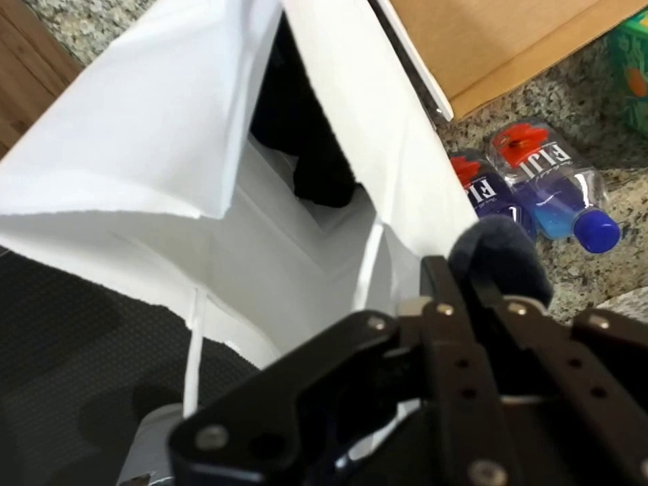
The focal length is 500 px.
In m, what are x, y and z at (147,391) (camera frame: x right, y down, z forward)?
(-0.663, 0.565, 1.942)

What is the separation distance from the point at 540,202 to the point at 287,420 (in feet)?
1.25

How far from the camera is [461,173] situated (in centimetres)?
47.2

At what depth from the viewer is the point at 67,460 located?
2131mm

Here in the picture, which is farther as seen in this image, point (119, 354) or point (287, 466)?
point (119, 354)

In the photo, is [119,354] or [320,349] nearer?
[320,349]

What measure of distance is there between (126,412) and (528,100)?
1966 millimetres

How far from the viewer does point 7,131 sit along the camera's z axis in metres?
1.37

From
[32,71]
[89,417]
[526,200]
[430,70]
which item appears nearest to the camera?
[526,200]

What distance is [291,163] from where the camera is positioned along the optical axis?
48.2 centimetres

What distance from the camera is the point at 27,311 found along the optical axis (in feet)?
5.56

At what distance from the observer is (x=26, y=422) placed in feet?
6.52

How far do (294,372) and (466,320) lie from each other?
4.7cm

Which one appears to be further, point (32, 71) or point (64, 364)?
point (64, 364)

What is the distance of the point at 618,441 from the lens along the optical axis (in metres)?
0.07

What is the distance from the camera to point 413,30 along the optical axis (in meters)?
0.44

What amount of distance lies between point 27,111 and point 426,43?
1.24 meters

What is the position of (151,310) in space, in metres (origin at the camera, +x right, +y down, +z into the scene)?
(-0.575, 0.228, 1.722)

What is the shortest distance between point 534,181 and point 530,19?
0.15m

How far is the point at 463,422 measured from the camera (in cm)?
7.9

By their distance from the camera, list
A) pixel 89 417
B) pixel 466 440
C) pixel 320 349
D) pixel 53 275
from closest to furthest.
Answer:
pixel 466 440, pixel 320 349, pixel 53 275, pixel 89 417

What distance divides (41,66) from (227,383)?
121.8 cm

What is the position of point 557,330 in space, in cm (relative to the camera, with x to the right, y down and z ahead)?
(5.7, 2.1, 11.7)
